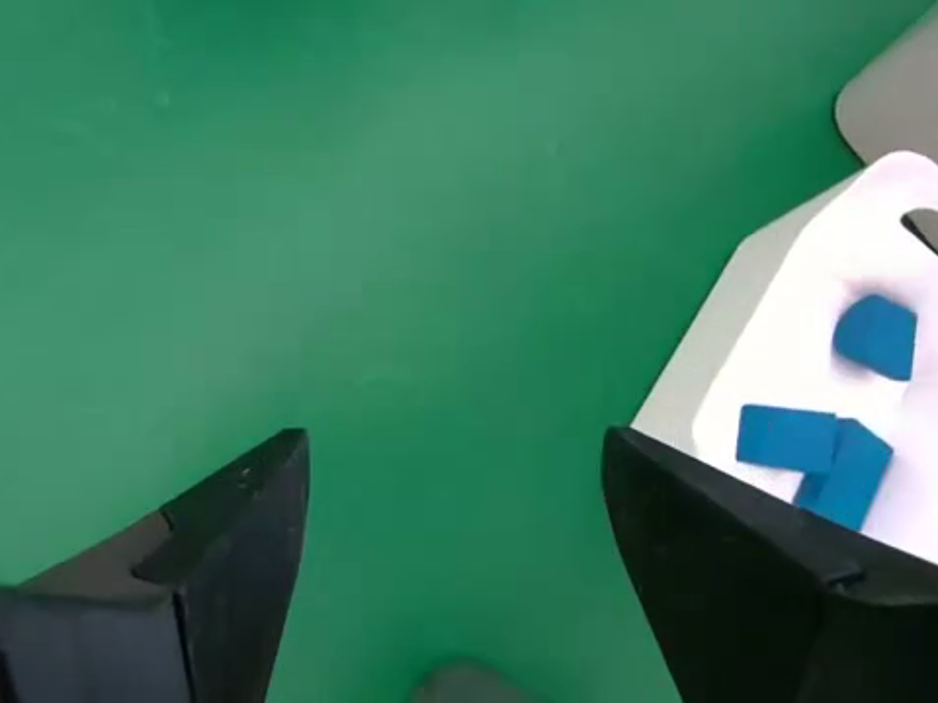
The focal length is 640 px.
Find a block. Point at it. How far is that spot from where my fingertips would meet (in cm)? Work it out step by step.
Where the fingertips would meet: pixel (456, 468), depth: about 11.0 cm
Block: pixel (876, 329), depth: about 31.1 cm
Ahead = object depth - fingertip depth = 31.1 - 11.0 = 20.1 cm
Right of the fingertips: about 22.8 cm
Down from the fingertips: about -3.3 cm
Distance = sqrt(ahead^2 + right^2 + down^2) = sqrt(20.1^2 + 22.8^2 + (-3.3)^2) = 30.6 cm
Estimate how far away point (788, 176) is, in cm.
34.3
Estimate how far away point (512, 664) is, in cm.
28.6
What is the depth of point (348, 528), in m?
0.276
